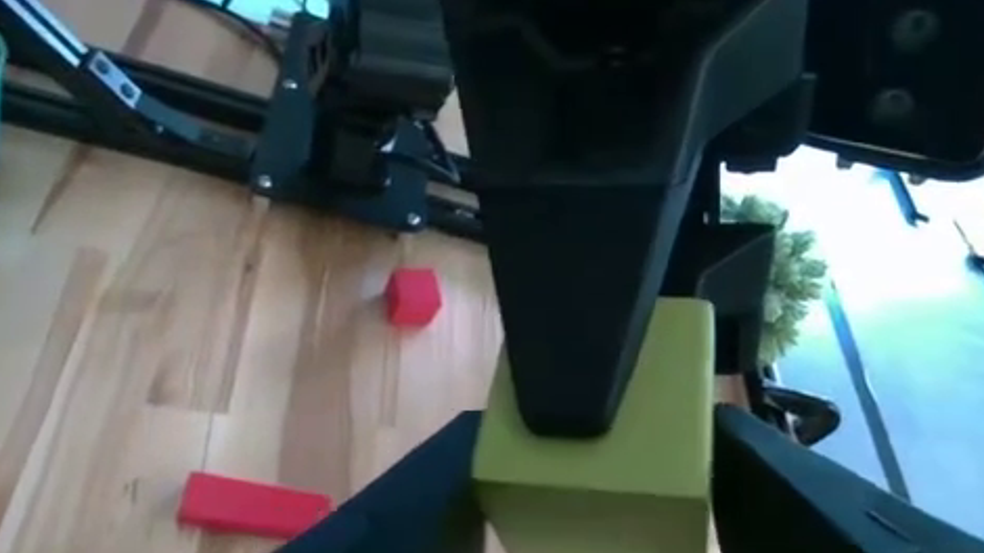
- Looking at this photo, is the red block located at 231,505 or the cube located at 411,285 farther from where the picture was taken?
- the cube
- Set the gripper width for the cube located at 411,285: how wide is it?
- around 0.038 m
